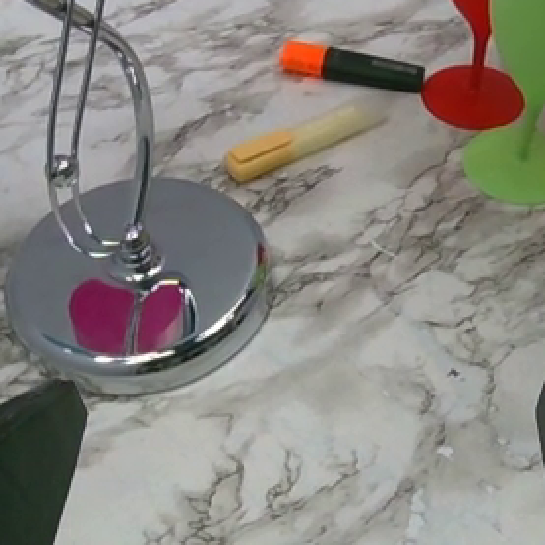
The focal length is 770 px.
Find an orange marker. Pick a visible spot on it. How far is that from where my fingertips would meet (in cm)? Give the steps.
Where the fingertips would meet: pixel (309, 396), depth ≈ 14.9 cm
Orange marker: pixel (319, 61), depth ≈ 55.9 cm
Forward = object depth - fingertip depth = 55.9 - 14.9 = 41.0 cm
Right of the fingertips ≈ -1.2 cm
Down from the fingertips ≈ -19.1 cm
Total distance = √(forward² + right² + down²) = √(41.0² + (-1.2)² + (-19.1)²) = 45.2 cm
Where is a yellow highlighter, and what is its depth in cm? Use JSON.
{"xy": [284, 146], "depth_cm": 49.9}
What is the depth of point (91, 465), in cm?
37.1
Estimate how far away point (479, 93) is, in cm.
55.3
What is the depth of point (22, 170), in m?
0.503
